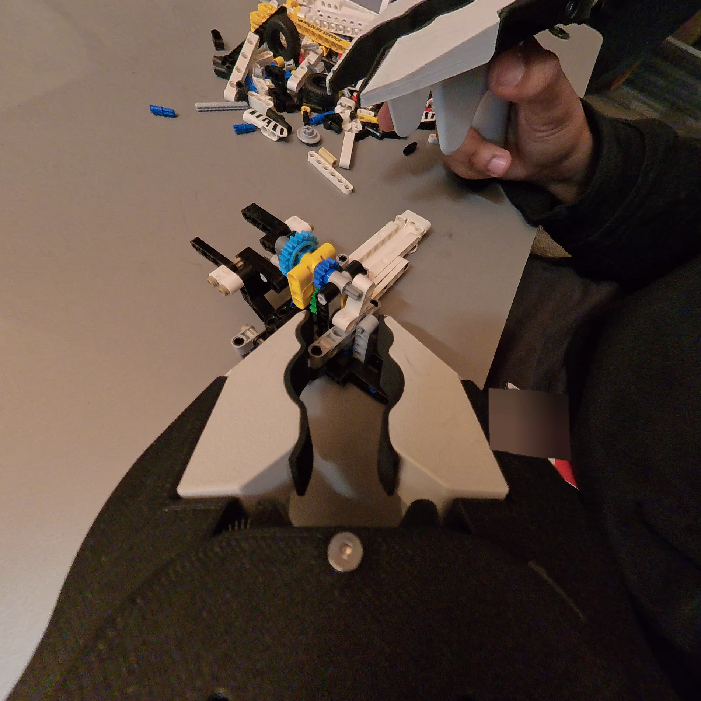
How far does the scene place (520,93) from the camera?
0.17 meters

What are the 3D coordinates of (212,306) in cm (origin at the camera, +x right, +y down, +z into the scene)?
(-8.1, -2.5, 17.3)

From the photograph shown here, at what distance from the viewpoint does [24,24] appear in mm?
232

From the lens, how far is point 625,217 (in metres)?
0.24

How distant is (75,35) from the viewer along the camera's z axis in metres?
0.24

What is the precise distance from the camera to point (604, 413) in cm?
21.8

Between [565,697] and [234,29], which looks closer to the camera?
[565,697]

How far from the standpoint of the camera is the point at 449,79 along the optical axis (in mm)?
147

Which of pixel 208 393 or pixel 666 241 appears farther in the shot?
pixel 666 241

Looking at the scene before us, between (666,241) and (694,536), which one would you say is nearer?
(694,536)

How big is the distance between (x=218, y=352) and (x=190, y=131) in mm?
181

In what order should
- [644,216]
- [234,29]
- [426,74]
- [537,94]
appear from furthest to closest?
[234,29], [644,216], [537,94], [426,74]

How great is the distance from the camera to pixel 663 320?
21.4 cm

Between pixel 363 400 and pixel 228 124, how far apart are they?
238mm

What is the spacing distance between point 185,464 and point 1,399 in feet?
0.46

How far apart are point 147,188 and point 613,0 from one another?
2.91m

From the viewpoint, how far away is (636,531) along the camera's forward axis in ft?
0.64

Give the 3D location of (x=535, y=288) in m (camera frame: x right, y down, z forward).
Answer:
(0.193, -0.064, 0.312)

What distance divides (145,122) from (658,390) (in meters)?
0.41

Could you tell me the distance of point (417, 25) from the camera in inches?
6.08

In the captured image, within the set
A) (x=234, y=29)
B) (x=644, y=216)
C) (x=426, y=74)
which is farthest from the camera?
(x=234, y=29)

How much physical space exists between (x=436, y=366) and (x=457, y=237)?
169 millimetres

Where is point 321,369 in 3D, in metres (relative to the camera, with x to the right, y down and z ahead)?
(-0.015, 0.010, 0.150)
